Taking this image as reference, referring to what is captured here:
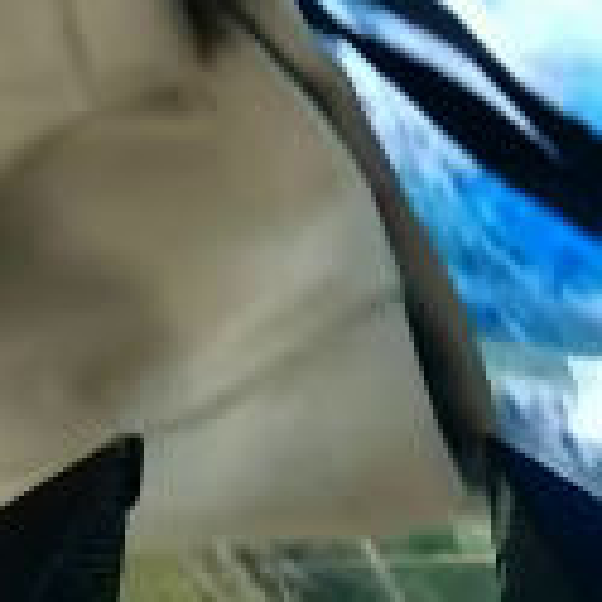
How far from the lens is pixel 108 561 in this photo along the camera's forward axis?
0.149 metres

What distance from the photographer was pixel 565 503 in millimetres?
141

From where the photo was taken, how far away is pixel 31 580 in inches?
4.64

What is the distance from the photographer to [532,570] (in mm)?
143

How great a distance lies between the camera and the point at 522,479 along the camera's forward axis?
5.90 inches

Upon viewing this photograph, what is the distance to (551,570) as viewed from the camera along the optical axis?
0.442 feet

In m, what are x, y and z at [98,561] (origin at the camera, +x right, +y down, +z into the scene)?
(-0.027, 0.034, 0.144)

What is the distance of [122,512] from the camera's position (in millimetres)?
156

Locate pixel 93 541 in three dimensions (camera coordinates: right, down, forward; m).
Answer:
(-0.026, 0.031, 0.140)

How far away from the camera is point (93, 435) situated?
248mm

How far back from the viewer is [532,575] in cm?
14.3
